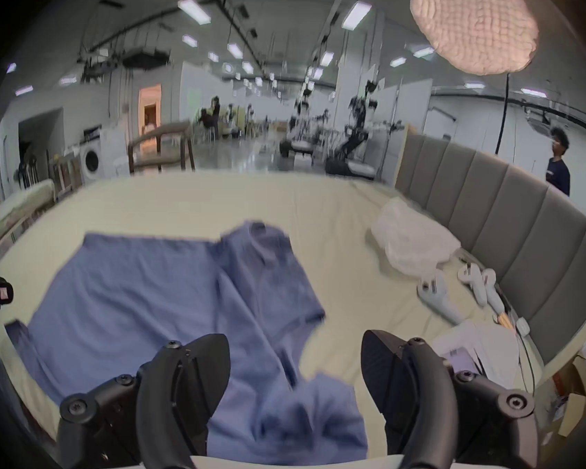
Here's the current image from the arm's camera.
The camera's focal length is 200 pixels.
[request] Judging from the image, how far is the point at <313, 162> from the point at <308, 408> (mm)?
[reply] approximately 3820 mm
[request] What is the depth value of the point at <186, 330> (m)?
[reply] approximately 0.246 m
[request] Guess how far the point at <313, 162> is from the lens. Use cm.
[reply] approximately 362.2 cm
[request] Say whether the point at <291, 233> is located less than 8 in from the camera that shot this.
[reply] nope
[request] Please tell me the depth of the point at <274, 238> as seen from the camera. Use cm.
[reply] approximately 43.9 cm
